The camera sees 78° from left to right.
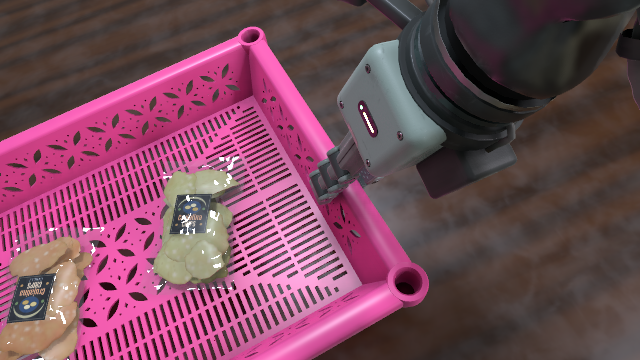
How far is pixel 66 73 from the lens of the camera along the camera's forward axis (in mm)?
583

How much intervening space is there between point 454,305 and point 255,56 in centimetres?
31.1

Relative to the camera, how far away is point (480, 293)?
0.38m

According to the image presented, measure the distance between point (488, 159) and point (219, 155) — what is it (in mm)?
293

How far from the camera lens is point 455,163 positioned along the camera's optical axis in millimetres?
184

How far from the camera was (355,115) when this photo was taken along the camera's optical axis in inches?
7.85

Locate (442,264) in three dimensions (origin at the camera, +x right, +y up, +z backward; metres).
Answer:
(0.121, -0.084, -0.394)

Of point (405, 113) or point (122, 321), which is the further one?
point (122, 321)

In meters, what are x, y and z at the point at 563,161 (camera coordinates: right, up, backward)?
(0.264, 0.020, -0.431)

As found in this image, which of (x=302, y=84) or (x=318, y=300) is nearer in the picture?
(x=318, y=300)

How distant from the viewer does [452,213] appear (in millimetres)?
417

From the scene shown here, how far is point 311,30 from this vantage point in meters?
0.57

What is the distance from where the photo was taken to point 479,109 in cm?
15.5

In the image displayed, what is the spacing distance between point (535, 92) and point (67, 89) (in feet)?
2.03

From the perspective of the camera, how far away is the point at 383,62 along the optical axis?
171mm

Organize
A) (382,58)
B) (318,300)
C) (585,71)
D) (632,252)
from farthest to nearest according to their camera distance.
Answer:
(632,252) > (318,300) > (382,58) > (585,71)

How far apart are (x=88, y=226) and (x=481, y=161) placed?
37.0 centimetres

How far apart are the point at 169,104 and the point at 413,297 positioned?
0.31 meters

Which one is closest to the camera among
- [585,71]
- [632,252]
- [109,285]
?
[585,71]

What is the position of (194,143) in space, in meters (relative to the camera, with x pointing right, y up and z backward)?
(-0.134, 0.039, -0.423)

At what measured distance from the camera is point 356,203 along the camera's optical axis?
310 millimetres

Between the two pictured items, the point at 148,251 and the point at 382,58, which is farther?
the point at 148,251

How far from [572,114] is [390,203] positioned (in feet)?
0.78
